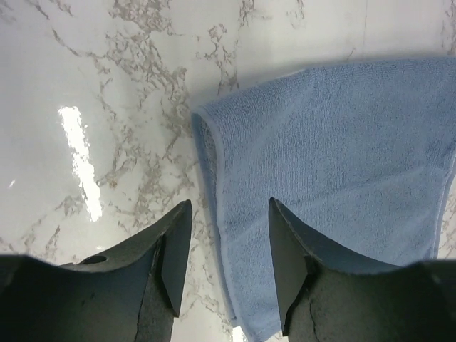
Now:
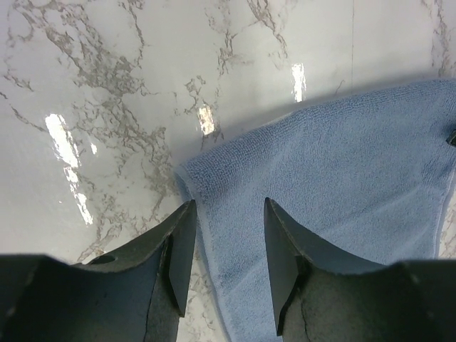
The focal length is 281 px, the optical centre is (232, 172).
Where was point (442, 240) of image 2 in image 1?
[443, 230]
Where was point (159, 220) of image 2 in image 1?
[171, 161]
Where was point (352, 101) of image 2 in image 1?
[362, 66]
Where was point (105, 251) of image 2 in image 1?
[118, 183]
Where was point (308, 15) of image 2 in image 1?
out of view
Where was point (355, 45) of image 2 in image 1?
[368, 15]
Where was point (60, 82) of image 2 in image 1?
[96, 11]
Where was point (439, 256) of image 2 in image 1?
[441, 246]
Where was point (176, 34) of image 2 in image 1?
out of view
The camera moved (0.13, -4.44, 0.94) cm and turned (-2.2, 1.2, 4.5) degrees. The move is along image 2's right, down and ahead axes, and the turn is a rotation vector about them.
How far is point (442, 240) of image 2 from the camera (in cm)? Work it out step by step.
Match in image 1: (443, 230)
Lens distortion: small
Corrected for the turn = (443, 230) rotated by (2.2, -1.2, -4.5) degrees = (436, 202)
Disparity in y = 202 − 240 = -38 px
Pixels from centre = 202 − 172 = 30 px
Depth = (focal length × move down − pixels from centre × move ahead) / disparity = (281 × (-4.44) − 30 × 0.94) / (-38) = (-1247.64 − 28.2) / (-38) = -1275.84 / (-38) = 33.6 cm
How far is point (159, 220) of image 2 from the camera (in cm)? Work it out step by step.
Match in image 1: (171, 161)
Lens distortion: small
Corrected for the turn = (171, 161) rotated by (2.2, -1.2, -4.5) degrees = (164, 155)
Disparity in y = 155 − 220 = -65 px
Pixels from centre = 155 − 172 = -17 px
Depth = (focal length × move down − pixels from centre × move ahead) / disparity = (281 × (-4.44) − (-17) × 0.94) / (-65) = (-1247.64 − (-15.98)) / (-65) = -1231.66 / (-65) = 18.9 cm
